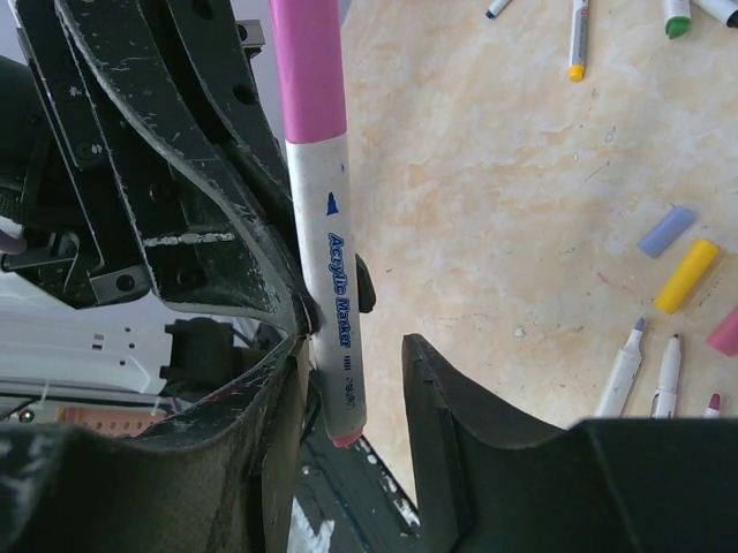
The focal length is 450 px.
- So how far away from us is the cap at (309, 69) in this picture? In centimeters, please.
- 8.1 centimeters.
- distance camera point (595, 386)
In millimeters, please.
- The depth is 271 millimeters.
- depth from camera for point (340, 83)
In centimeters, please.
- About 8.5 centimeters from the camera.
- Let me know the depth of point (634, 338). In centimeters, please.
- I'd say 25.2 centimeters.
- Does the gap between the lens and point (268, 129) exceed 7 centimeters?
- yes
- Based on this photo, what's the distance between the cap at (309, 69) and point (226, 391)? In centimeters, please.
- 6.6 centimeters
